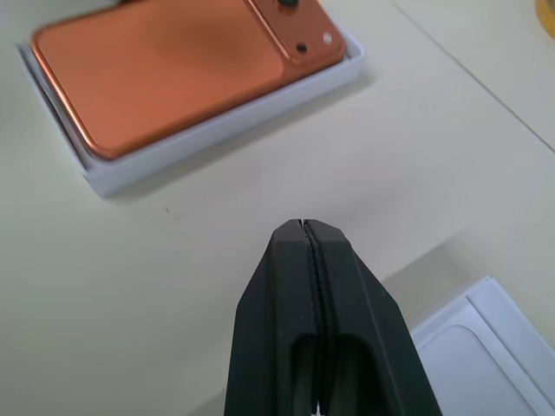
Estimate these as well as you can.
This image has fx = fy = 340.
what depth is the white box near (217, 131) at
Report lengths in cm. It's 19.2cm away.
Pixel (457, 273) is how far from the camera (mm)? Maybe 186mm.
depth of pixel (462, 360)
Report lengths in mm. Its depth is about 161mm.
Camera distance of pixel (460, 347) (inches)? Somewhere near 6.4in.
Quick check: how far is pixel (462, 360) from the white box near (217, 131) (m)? That's roughly 0.171m.
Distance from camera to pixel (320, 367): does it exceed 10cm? No
